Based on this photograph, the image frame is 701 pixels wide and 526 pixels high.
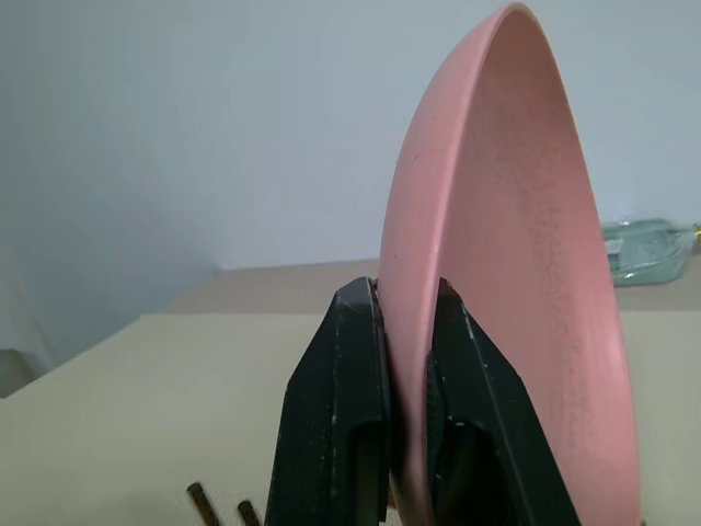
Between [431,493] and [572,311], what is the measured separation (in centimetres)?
17.5

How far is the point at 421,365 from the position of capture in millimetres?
65

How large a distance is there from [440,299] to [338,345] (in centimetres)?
2.0

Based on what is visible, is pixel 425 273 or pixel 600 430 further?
pixel 600 430

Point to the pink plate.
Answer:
(516, 284)

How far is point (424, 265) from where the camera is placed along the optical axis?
0.067 m

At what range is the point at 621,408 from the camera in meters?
0.199

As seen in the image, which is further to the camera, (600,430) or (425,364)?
(600,430)

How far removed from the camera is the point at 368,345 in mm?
66

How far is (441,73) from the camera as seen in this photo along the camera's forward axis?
0.298 ft

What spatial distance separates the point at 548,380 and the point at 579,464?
0.034 m

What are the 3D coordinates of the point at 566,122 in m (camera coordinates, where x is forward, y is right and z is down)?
(0.181, 0.094, -0.060)

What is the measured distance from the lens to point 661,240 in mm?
485

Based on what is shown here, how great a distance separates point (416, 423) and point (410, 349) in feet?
0.036

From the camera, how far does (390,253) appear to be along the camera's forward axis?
0.076 meters

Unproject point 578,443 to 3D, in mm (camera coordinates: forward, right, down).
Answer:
(183, 100, 77)

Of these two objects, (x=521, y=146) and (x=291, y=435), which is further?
(x=521, y=146)

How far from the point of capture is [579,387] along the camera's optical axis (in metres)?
0.197
